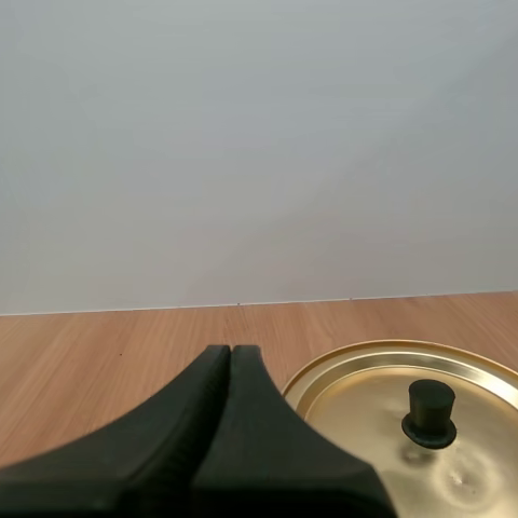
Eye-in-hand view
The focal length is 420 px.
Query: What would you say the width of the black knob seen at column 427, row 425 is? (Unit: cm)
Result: 2.1 centimetres.
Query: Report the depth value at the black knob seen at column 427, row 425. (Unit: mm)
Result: 211 millimetres.
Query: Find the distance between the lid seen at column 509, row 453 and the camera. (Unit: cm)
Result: 21.3 centimetres.
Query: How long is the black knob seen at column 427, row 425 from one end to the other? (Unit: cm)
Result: 3.3 centimetres.
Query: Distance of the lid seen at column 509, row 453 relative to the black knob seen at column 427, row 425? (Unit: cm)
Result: 4.6 centimetres.
